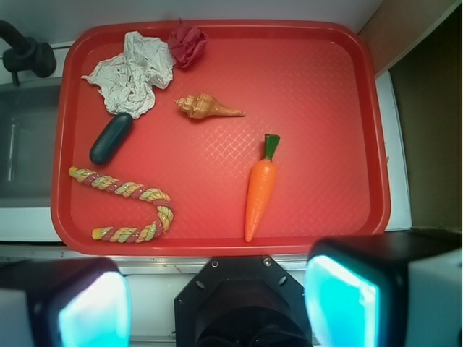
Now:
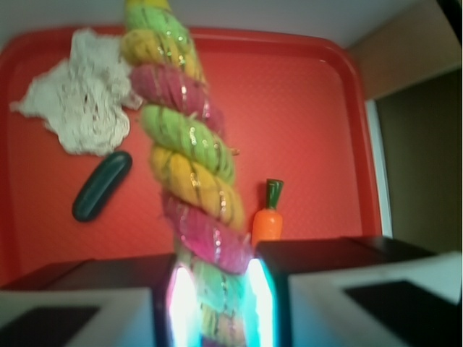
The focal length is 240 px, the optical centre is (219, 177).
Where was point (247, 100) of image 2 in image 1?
[255, 75]
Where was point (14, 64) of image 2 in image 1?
[87, 50]
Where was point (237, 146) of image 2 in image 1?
[244, 111]
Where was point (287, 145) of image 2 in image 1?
[290, 113]
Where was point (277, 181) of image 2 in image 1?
[272, 135]
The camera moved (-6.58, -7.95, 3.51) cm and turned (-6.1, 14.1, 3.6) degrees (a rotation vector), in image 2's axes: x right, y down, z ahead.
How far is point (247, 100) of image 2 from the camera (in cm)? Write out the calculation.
In image 1: (255, 75)
Lens distortion: small
Corrected for the turn = (255, 75) rotated by (6.1, -14.1, -3.6) degrees = (188, 43)
Disparity in x = 188 - 247 = -59 px
Pixels from centre = 188 - 219 = -31 px
Depth = (focal length * move right - pixels from centre * move ahead) / disparity = (240 * (-6.58) - (-31) * 3.51) / (-59) = (-1579.2 - (-108.81)) / (-59) = -1470.39 / (-59) = 24.9 cm
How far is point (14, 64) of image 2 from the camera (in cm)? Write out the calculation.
In image 1: (87, 50)
Lens distortion: too large to triangulate
Depth by eye ~ 19.1 cm
